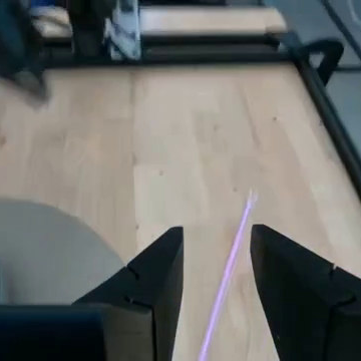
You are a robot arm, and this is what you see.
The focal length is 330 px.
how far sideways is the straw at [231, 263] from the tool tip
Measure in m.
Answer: 0.044 m right
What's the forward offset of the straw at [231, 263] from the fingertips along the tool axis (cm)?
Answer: 23.3 cm
